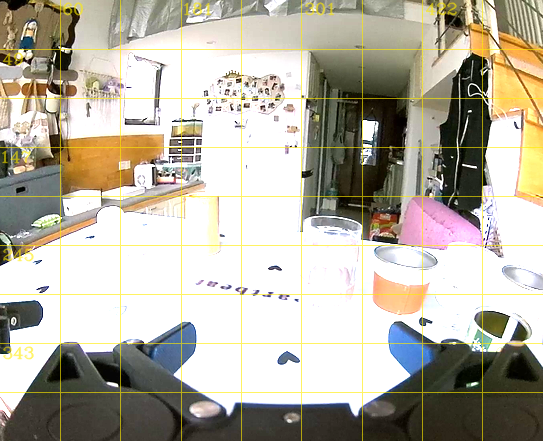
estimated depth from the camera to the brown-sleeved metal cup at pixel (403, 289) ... 30.4 centimetres
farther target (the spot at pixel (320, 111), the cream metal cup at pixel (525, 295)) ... the spot at pixel (320, 111)
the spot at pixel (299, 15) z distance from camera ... 171.7 centimetres
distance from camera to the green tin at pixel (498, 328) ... 23.7 centimetres
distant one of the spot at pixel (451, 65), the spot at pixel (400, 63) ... the spot at pixel (400, 63)
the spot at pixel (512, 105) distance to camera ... 69.4 centimetres
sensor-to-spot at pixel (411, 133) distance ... 247.6 centimetres
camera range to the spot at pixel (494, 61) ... 67.4 centimetres
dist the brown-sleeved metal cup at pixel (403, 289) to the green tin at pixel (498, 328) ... 12.4 centimetres
